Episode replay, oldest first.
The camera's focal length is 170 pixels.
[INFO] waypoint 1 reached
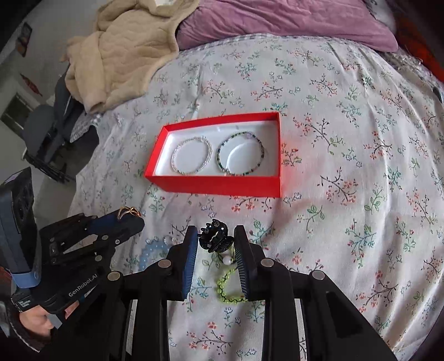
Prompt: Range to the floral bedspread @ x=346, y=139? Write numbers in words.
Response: one hundred eighty-nine millimetres

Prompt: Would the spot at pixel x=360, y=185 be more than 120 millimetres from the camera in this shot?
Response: yes

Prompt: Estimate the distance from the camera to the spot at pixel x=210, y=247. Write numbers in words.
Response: one hundred twenty-two millimetres

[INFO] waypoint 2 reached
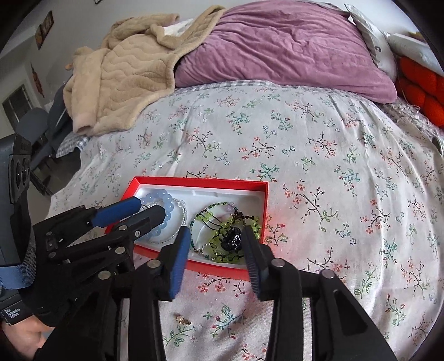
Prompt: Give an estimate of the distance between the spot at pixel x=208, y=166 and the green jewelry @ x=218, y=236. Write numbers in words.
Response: one hundred forty-two millimetres

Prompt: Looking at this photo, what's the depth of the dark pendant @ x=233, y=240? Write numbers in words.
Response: one hundred fifty-four millimetres

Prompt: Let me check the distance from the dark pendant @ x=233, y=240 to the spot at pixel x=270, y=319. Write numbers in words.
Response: ninety-two millimetres

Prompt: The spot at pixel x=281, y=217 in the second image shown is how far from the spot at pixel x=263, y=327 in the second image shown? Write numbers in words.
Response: one hundred thirty-one millimetres

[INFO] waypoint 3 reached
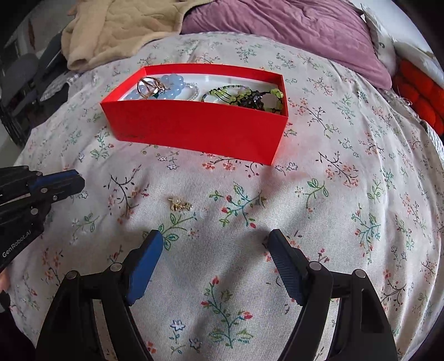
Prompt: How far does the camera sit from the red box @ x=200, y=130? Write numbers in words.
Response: one hundred forty-one millimetres

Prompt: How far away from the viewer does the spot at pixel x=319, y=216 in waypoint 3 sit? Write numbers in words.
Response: one hundred eighteen millimetres

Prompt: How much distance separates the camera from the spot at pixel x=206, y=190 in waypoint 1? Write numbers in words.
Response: two hundred thirty-one millimetres

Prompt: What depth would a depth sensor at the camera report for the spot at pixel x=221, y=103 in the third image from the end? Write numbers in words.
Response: three hundred seven millimetres

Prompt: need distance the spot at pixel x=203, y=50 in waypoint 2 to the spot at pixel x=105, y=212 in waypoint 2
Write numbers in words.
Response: five hundred ninety millimetres

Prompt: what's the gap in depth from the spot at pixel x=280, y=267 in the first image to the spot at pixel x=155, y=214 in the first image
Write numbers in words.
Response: one hundred eighty-seven millimetres

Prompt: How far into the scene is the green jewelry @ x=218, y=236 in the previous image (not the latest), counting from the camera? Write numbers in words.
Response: one hundred sixty-six millimetres

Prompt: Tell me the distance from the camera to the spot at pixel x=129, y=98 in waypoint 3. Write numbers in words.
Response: one hundred fifty-seven millimetres

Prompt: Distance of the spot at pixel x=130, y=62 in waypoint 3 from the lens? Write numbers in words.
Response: three hundred eleven millimetres

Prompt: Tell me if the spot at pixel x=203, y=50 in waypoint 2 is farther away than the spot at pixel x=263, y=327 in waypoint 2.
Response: yes

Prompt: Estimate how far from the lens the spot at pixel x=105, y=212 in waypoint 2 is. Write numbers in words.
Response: one hundred thirty-three millimetres

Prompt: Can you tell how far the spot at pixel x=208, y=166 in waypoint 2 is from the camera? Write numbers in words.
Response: two hundred seventy-nine millimetres

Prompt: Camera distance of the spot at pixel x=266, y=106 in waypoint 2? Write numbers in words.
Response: three hundred seven millimetres

